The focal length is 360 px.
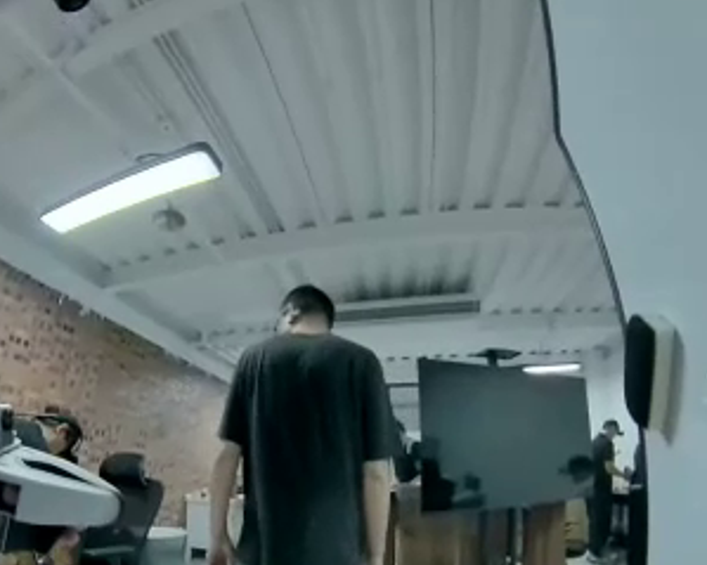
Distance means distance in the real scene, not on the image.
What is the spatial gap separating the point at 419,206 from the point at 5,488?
2.644 meters

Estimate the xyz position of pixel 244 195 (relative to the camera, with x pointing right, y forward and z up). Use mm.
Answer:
(-712, 2399, 611)

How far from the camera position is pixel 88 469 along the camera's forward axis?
2158 millimetres

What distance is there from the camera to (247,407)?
918mm

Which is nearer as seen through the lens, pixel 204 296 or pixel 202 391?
pixel 204 296

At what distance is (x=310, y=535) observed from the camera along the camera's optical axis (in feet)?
2.362

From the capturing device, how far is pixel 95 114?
1.464 meters

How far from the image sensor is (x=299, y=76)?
5.688ft

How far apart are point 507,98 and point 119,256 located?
3.044 m

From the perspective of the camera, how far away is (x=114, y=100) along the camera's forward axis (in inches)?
63.86

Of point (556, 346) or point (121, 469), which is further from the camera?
point (556, 346)

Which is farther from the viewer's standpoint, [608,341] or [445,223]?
[608,341]

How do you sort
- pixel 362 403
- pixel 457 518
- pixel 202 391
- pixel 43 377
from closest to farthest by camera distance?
pixel 362 403, pixel 457 518, pixel 43 377, pixel 202 391

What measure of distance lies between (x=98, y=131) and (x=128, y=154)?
318 mm

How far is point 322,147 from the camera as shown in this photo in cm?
213.0

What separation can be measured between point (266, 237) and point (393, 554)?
7.929ft

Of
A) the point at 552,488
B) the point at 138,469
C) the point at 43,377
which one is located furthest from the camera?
the point at 43,377

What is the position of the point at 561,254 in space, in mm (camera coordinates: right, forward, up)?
(1839, 3120, 322)

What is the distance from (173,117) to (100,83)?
417mm

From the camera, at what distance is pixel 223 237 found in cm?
276.6

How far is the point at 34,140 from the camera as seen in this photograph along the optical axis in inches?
64.59

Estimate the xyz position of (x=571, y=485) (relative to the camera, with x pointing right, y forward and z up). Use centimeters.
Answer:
(125.6, 164.1, -102.6)

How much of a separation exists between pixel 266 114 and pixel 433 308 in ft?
7.154
